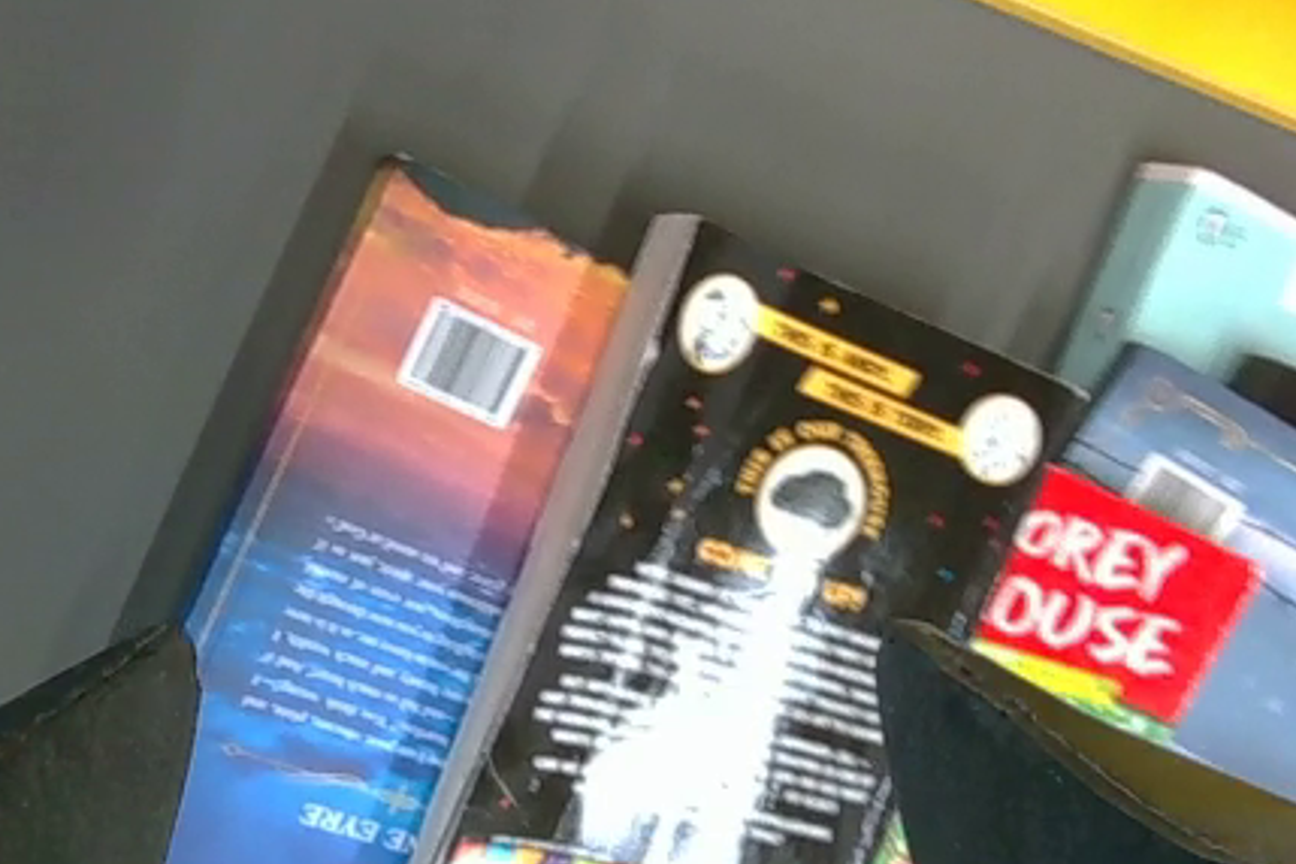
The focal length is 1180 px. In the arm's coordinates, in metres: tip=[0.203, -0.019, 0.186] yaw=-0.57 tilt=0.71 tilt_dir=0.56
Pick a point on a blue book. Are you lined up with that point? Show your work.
Blue book: pixel (376, 590)
Where the gripper would land, going straight down: (327, 443)
Gap right in the image ≈ 0.010 m
Gap up in the image ≈ -0.038 m
Image right, in the arm's axes = (cos(yaw), sin(yaw)) = (cos(-0.57), sin(-0.57)) = (0.842, -0.540)
Image up, in the arm's axes = (-sin(yaw), cos(yaw)) = (0.540, 0.842)
Move = gap right × image right + gap up × image up = 0.010 × (0.842, -0.540) + (-0.038) × (0.540, 0.842) = (-0.012, -0.037) m
Target = tip + move = (0.203, -0.019) + (-0.012, -0.037) = (0.191, -0.056) m
Length of the move = √((-0.012)² + (-0.037)²) = 0.039 m
Lined up (within 0.02 m)? 0.039 ≥ 0.02, so no
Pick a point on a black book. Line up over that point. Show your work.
Black book: pixel (753, 651)
Where the gripper would land, going straight down: (327, 443)
Gap right in the image ≈ 0.107 m
Gap up in the image ≈ -0.060 m
Image right, in the arm's axes = (cos(yaw), sin(yaw)) = (cos(-0.57), sin(-0.57)) = (0.842, -0.540)
Image up, in the arm's axes = (-sin(yaw), cos(yaw)) = (0.540, 0.842)
Move = gap right × image right + gap up × image up = 0.107 × (0.842, -0.540) + (-0.060) × (0.540, 0.842) = (0.058, -0.108) m
Target = tip + move = (0.203, -0.019) + (0.058, -0.108) = (0.261, -0.127) m
Length of the move = √(0.058² + (-0.108)²) = 0.123 m
Already lined up (within 0.02 m)? 0.123 ≥ 0.02, so no
